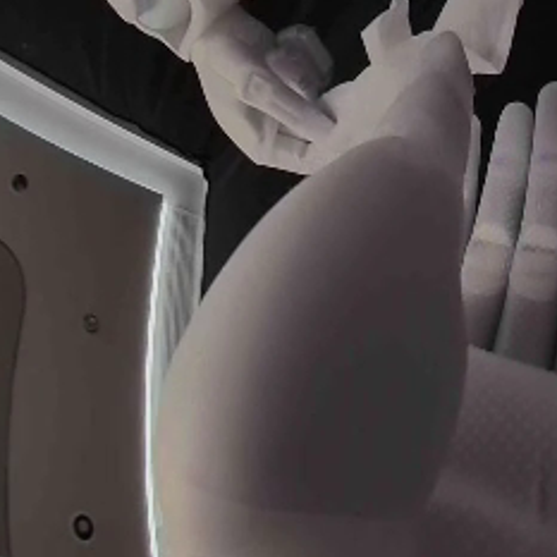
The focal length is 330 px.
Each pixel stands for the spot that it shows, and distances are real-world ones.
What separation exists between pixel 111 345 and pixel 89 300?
7.41 inches

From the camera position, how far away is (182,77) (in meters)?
1.46

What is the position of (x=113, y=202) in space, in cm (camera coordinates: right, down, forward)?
(-85.8, -26.9, 161.6)

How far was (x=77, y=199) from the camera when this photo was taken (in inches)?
59.31

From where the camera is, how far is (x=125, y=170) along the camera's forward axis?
1650mm

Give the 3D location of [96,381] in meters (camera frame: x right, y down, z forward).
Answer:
(-0.827, 0.396, 1.424)

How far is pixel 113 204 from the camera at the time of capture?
1614 millimetres

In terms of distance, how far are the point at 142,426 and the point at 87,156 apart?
1.06m

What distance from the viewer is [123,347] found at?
1.52 m

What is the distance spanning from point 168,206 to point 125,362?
66.9 centimetres

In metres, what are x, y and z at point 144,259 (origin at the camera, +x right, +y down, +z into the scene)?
(-0.686, -0.054, 1.666)

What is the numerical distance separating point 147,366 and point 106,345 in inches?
8.05

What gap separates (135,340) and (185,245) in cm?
46.3

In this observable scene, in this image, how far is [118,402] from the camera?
1460 mm

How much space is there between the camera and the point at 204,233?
1.77m

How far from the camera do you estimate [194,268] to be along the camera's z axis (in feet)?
5.66

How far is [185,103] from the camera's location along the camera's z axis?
1576 mm

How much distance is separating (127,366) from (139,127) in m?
0.98
